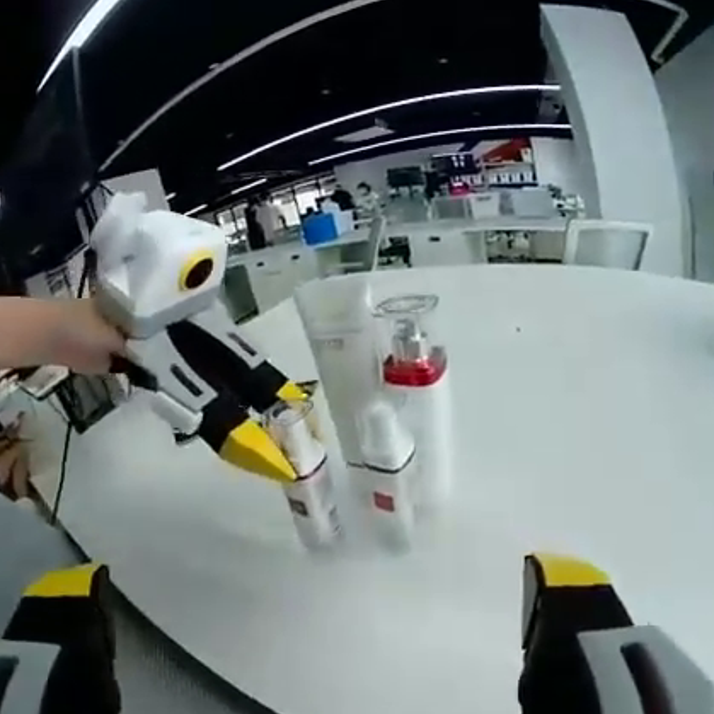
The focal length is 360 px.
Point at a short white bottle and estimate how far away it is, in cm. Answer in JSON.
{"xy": [385, 440], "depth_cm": 21.0}
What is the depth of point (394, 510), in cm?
23.1
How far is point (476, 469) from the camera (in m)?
0.301
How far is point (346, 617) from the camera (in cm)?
21.4
